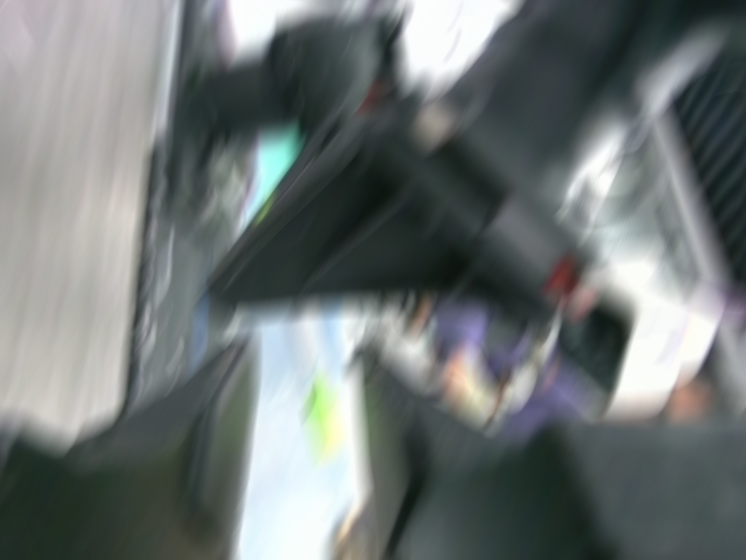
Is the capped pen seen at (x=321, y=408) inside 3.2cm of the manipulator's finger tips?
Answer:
no
